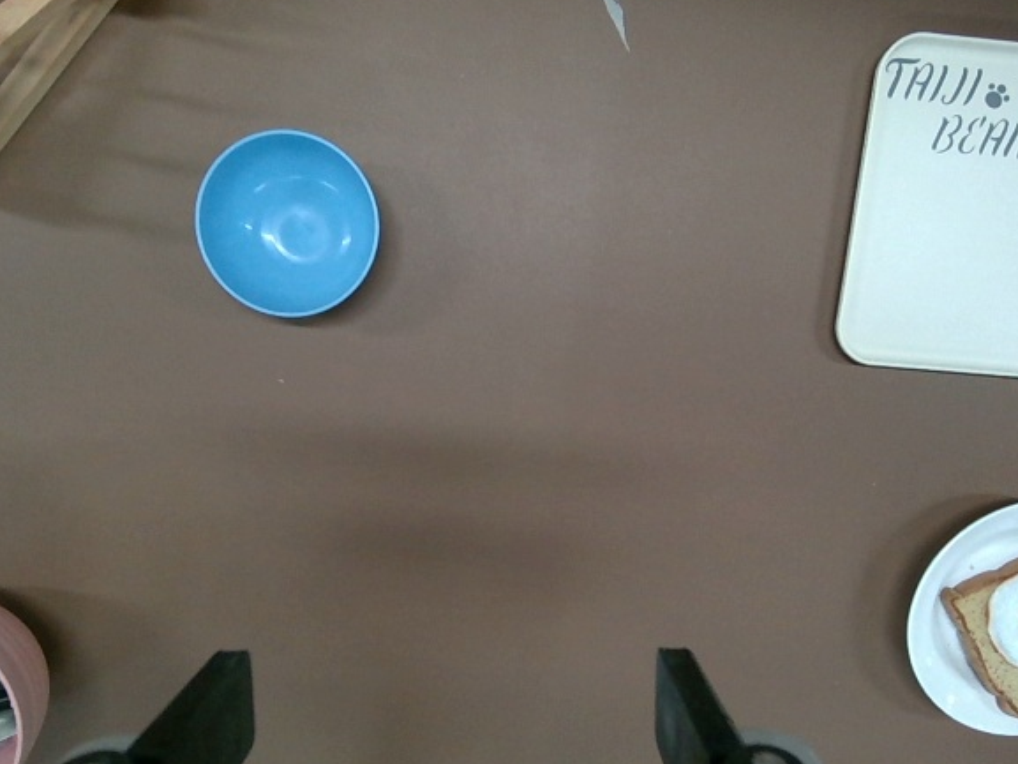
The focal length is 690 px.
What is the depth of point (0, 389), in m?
0.56
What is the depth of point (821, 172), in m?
0.56
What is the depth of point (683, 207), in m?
0.56
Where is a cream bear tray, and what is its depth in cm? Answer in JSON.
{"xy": [950, 281], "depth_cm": 57.4}
